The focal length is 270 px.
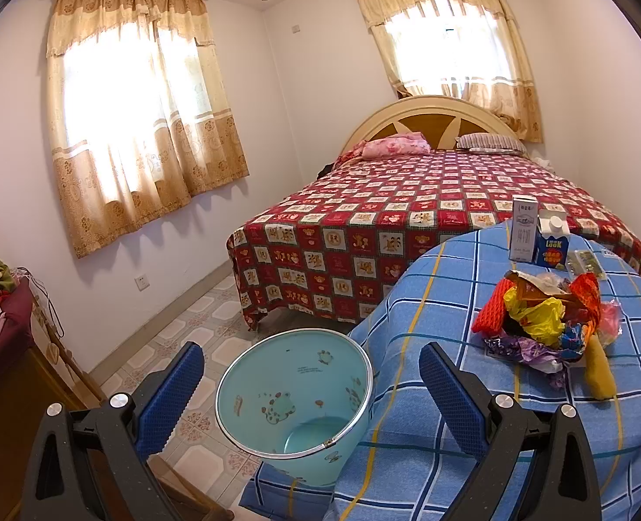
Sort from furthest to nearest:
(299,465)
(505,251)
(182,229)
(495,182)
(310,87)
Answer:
(310,87), (182,229), (495,182), (505,251), (299,465)

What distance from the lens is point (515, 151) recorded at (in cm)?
169.3

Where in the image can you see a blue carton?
(551, 246)

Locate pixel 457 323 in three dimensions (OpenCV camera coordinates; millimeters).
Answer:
(195, 88, 341)

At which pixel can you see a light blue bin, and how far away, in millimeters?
(294, 404), 470 millimeters

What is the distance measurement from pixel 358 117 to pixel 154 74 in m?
1.971

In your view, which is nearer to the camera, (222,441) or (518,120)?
(222,441)

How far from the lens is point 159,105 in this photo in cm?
132.0

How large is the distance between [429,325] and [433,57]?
8.975 feet

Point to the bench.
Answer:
(437,421)

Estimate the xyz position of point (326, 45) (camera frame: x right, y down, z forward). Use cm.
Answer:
(8.9, -229.3, 218.8)

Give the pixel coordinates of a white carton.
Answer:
[522,235]

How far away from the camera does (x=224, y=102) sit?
182.6 cm

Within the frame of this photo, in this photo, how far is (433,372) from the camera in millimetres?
96

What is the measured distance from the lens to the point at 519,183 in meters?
0.950

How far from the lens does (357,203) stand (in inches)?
39.83

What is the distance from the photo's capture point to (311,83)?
2.481 metres

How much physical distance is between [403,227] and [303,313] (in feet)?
2.718

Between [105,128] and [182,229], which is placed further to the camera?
[182,229]

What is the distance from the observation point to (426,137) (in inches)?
89.27

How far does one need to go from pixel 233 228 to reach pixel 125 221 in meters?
1.003

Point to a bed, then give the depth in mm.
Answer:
[398,227], 796 mm
